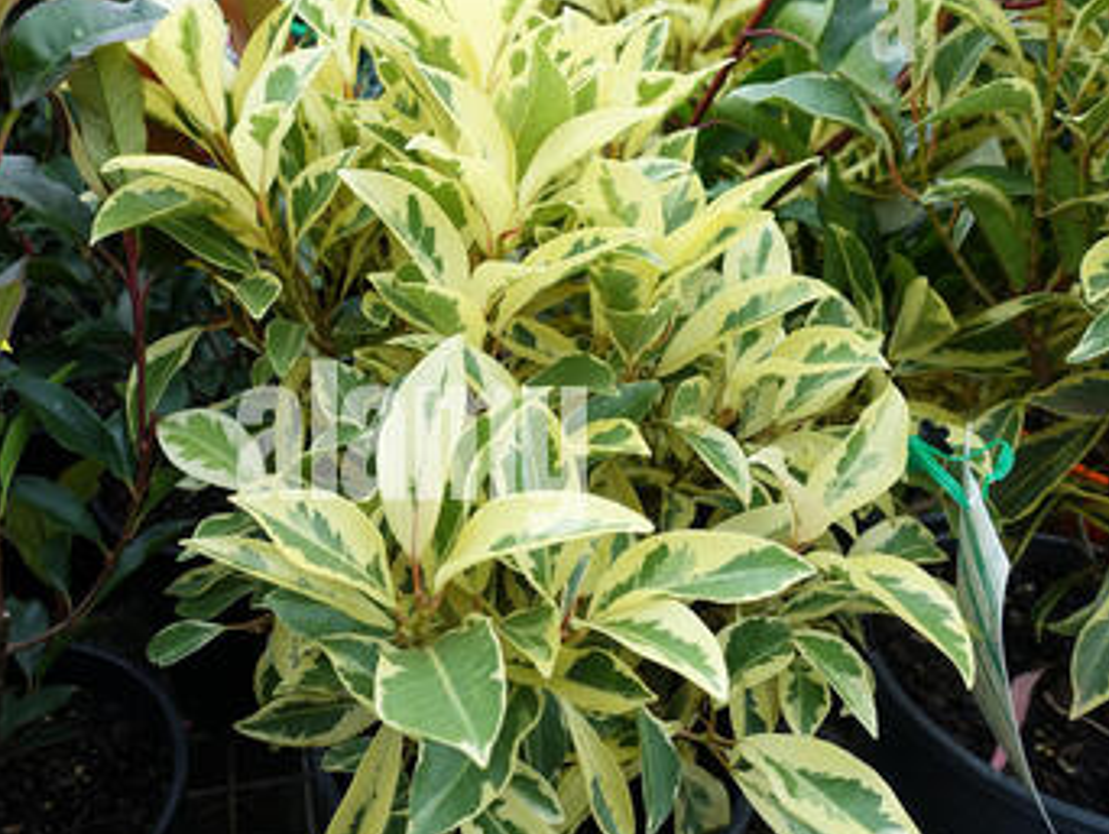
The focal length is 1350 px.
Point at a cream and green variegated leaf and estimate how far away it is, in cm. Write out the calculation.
Pixel: (423, 446)
Edge pixels: (403, 550), (449, 339)
Size in the image = sqrt((449 - 403)**2 + (550 - 339)**2) = 216 px
Real size ~ 7.0 cm
Depth = focal length * real size / size in the image = 1350 * 7.0 / 216 = 43.8 cm
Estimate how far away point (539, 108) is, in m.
0.502
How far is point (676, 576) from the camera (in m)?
0.466
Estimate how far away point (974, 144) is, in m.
0.600
